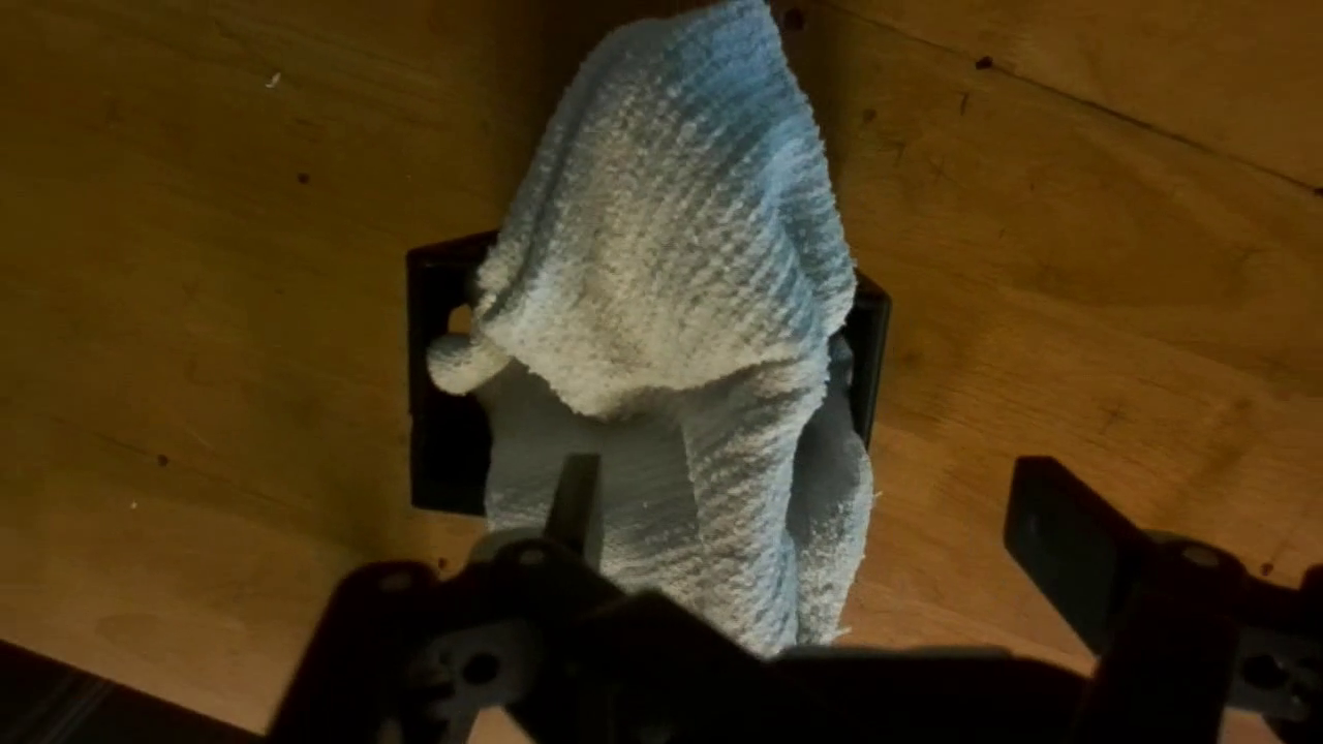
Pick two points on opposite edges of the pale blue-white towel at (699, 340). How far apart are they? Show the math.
Actual span ~ 11.4 cm
Endpoints: (478, 394), (853, 303)
Span in pixels = sqrt((853 - 478)**2 + (394 - 303)**2) = 386 px
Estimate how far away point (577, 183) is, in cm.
18.2
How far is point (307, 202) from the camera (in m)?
0.35
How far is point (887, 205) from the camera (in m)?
0.32
